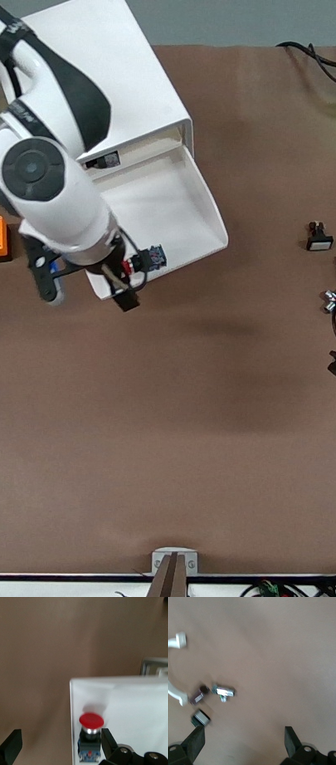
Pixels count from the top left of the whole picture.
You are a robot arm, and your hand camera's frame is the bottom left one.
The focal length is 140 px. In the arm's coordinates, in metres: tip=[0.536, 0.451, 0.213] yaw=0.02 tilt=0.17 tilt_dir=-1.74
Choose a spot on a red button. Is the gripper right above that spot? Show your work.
Red button: pixel (91, 720)
Spot straight below the gripper: (68, 681)
Error right in the picture ≈ 0.044 m
Error up in the picture ≈ -0.020 m
Picture right, in the arm's axes = (cos(yaw), sin(yaw)) = (cos(0.02), sin(0.02)) = (1.000, 0.020)
Picture up, in the arm's axes = (-sin(yaw), cos(yaw)) = (-0.020, 1.000)
Move = error right * picture right + error up * picture up = 0.044 * (1.000, 0.020) + (-0.020) * (-0.020, 1.000) = (0.044, -0.019) m
Goal = tip + move = (0.536, 0.451) + (0.044, -0.019) = (0.580, 0.432) m
Length of the move = sqrt(0.044^2 + (-0.019)^2) = 0.048 m
Lined up (within 0.02 m)? 0.048 >= 0.02, so no
